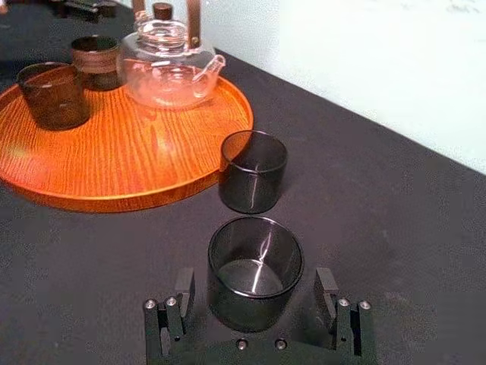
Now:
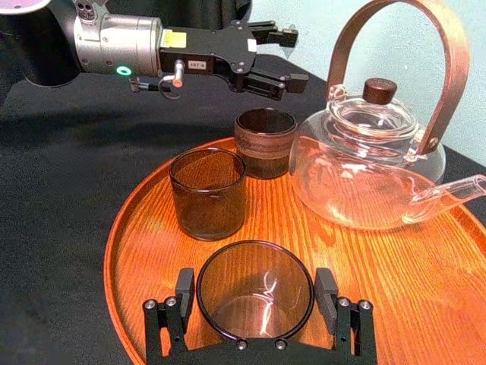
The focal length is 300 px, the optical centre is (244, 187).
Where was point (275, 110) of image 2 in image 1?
[99, 36]
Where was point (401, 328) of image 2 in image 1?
[192, 148]
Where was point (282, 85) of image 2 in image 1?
[95, 10]
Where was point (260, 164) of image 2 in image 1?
[98, 78]
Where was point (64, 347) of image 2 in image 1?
out of view
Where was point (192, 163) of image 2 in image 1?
[36, 75]
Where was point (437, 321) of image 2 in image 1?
[212, 142]
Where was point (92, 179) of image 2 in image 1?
out of view
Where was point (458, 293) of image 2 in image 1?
[226, 129]
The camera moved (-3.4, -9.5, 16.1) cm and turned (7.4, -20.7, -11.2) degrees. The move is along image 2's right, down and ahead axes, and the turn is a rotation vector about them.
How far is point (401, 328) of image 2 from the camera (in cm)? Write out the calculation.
Match in image 1: (192, 148)
Lens distortion: small
Corrected for the turn = (192, 148) rotated by (-7.4, 20.7, 11.2) degrees = (306, 188)
Disparity in y = 188 − 328 = -140 px
Pixels from centre = 188 − 187 = 1 px
Depth = (focal length × move down − pixels from centre × move ahead) / disparity = (300 × (-9.5) − 1 × 16.1) / (-140) = (-2850 − 16.1) / (-140) = -2866.1 / (-140) = 20.5 cm
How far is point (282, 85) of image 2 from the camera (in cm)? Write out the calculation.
Match in image 1: (95, 10)
Lens distortion: small
Corrected for the turn = (95, 10) rotated by (-7.4, 20.7, 11.2) degrees = (246, 59)
Disparity in x = 246 − 282 = -36 px
Pixels from centre = 246 − 244 = 2 px
Depth = (focal length × move right − pixels from centre × move ahead) / disparity = (300 × (-3.4) − 2 × 16.1) / (-36) = (-1020 − 32.2) / (-36) = -1052.2 / (-36) = 29.2 cm
